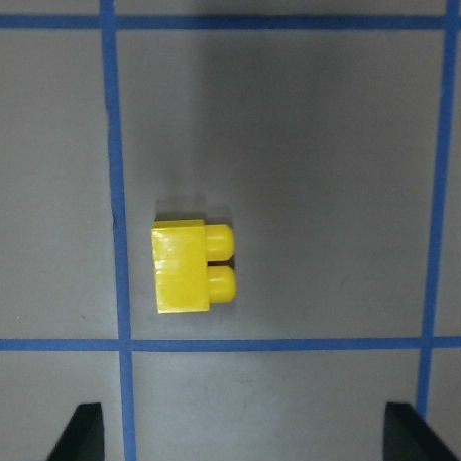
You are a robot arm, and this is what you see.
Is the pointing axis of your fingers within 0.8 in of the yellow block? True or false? false
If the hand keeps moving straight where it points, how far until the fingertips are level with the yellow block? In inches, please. The yellow block: 6.6 in.
